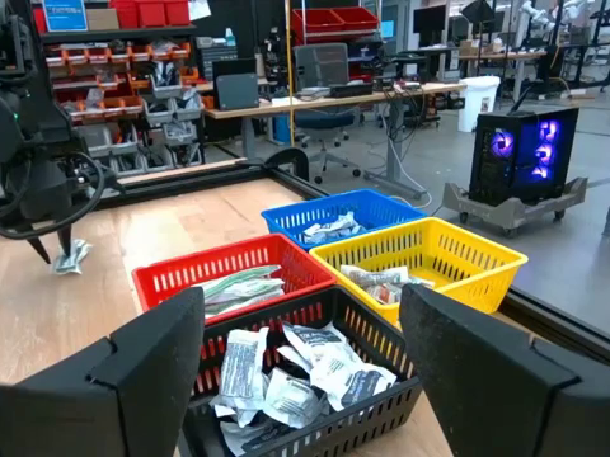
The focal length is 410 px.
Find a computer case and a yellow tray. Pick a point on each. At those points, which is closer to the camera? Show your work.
Computer case: pixel (522, 146), depth ~ 216.6 cm
Yellow tray: pixel (469, 265), depth ~ 38.8 cm
Compare the depths: 38.8 < 216.6
Closer to the camera: yellow tray
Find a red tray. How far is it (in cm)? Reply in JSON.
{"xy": [167, 277], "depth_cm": 38.5}
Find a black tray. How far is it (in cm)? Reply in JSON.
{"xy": [351, 427], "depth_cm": 24.0}
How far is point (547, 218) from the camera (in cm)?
237.6
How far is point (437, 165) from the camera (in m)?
3.345
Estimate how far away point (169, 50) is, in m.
2.187
